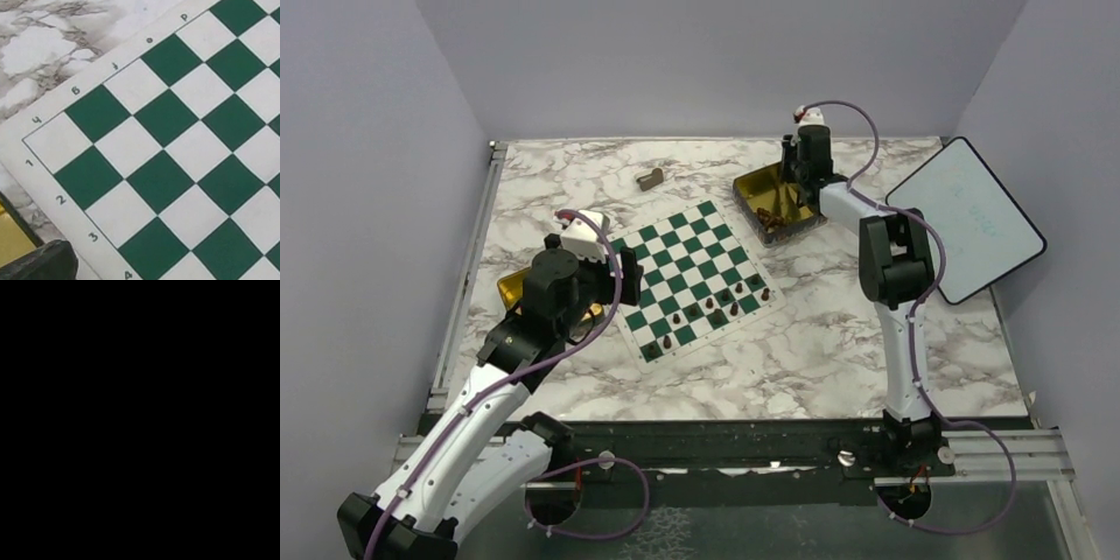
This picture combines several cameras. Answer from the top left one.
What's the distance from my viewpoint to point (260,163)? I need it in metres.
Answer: 0.383 m
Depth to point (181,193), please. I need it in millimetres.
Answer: 379 mm
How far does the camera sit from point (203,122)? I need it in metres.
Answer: 0.403 m
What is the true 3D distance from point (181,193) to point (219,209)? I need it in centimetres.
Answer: 3.0 cm
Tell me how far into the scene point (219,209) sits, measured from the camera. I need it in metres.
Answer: 0.371 m
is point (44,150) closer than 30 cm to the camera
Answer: nope
